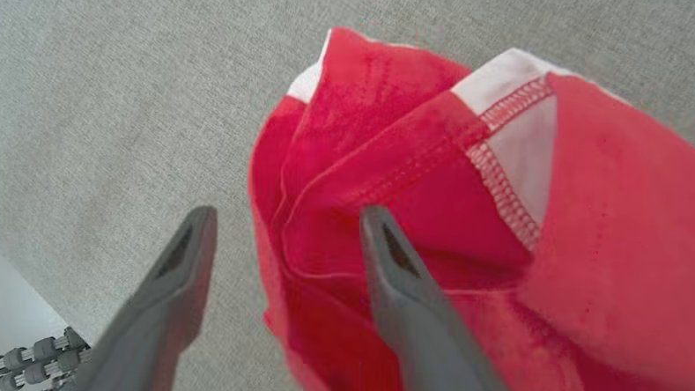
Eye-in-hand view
1. In this picture, how far from the camera is the surface at (442, 196)?
A: 1 inch
B: 2 inches
C: 5 inches
D: 9 inches
C
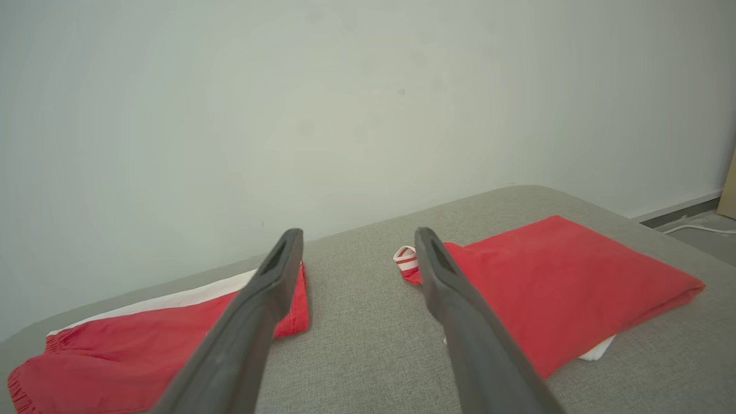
2. In this picture, how far from the camera is the surface at (379, 264)?
A: 24 inches
B: 8 inches
C: 14 inches
C
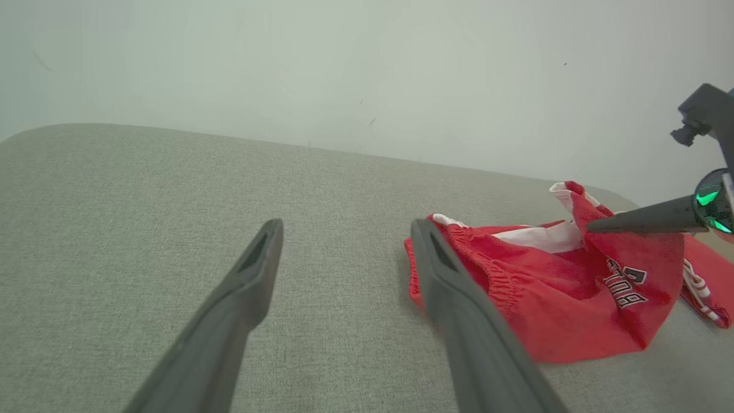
3. In this picture, how far from the camera is the surface at (233, 233)?
A: 39 inches
B: 20 inches
C: 6 inches
D: 11 inches
D
